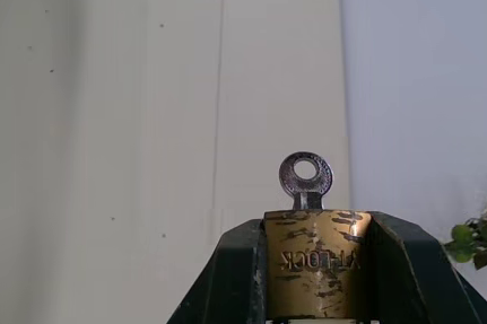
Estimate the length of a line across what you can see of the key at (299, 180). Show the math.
Physical size ≈ 1.3 cm
Edge pixels: (279, 180), (332, 180)
Size in pixels = 332 - 279 = 53 px
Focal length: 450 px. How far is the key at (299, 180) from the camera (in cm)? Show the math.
Depth = focal length · physical size / size in pixels = 450 · 1.3 / 53 = 11.0 cm
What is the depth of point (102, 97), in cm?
24.1
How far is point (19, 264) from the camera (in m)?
0.18
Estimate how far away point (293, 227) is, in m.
0.10
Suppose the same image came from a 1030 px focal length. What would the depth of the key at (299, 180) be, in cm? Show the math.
Depth = focal length · physical size / size in pixels = 1030 · 1.3 / 53 = 25.3 cm
